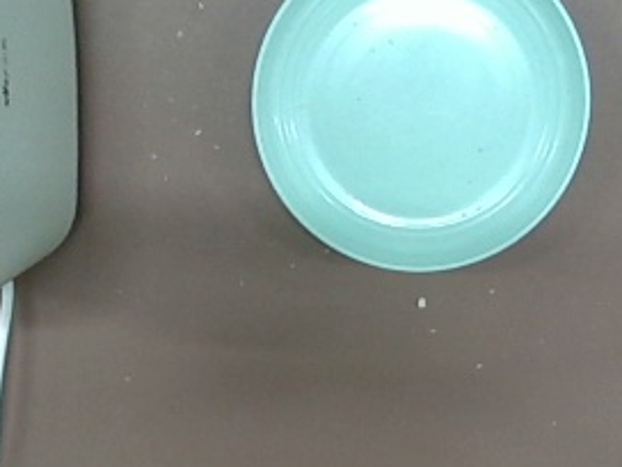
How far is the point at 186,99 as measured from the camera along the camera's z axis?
55.5cm

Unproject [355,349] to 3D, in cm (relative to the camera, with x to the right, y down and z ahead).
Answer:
(3.0, 7.7, 58.4)

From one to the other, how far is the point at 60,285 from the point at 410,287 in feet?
0.749

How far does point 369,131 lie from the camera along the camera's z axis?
1.794ft

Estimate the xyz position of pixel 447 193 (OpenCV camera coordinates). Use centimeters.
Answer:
(8.5, -2.5, 55.1)

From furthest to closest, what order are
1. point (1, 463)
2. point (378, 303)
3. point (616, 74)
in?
point (1, 463) > point (378, 303) > point (616, 74)

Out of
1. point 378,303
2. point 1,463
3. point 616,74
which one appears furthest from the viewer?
point 1,463

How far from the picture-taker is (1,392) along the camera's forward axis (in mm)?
607

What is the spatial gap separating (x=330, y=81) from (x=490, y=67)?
0.097 metres

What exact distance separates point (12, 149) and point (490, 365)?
0.324 m

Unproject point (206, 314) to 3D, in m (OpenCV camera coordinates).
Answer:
(-0.068, 0.054, 0.586)

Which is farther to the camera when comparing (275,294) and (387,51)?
(275,294)

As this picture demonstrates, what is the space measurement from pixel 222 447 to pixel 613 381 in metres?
0.268

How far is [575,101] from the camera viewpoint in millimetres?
518

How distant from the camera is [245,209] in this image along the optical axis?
56.8cm

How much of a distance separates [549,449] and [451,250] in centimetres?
16.2

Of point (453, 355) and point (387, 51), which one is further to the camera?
point (453, 355)

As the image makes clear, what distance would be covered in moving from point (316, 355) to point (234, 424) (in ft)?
0.248

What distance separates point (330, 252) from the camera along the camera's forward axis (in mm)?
571

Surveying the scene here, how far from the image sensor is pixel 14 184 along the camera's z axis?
17.98 inches

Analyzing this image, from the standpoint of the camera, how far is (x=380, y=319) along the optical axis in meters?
0.579

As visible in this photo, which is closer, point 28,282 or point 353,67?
point 353,67

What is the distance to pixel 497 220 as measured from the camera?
1.784 feet
